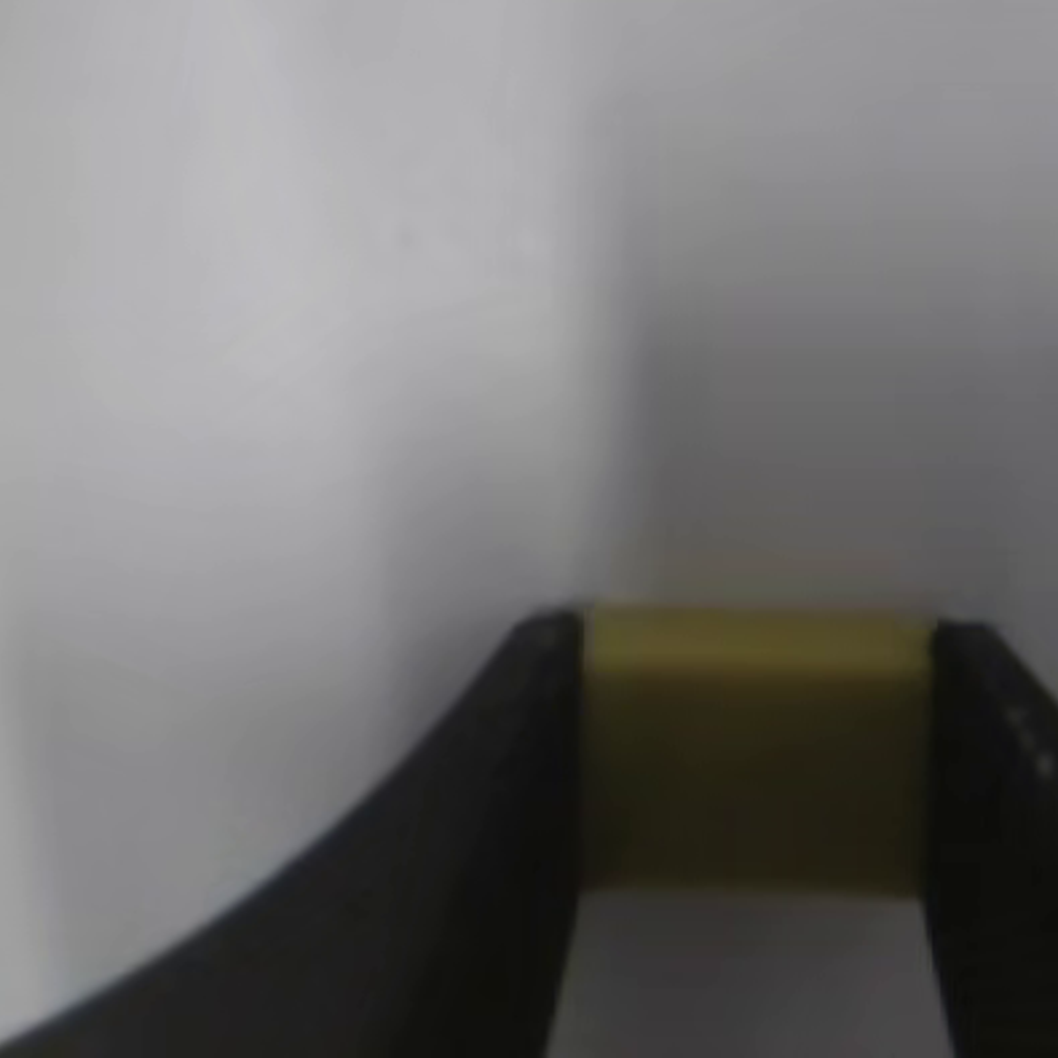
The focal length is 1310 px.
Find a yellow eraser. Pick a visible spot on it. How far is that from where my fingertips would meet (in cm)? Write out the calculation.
Where the fingertips would meet: at (748, 715), depth ≈ 12.0 cm
Yellow eraser: at (756, 737), depth ≈ 11.0 cm
Forward = object depth - fingertip depth = 11.0 - 12.0 = -1.0 cm
Right of the fingertips ≈ 0.1 cm
Down from the fingertips ≈ -0.1 cm
Total distance = sqrt(forward^2 + right^2 + down^2) = sqrt((-1.0)^2 + 0.1^2 + (-0.1)^2) = 1.0 cm
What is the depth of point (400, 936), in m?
0.07
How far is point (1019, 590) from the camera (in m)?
0.13
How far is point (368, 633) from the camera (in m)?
0.12
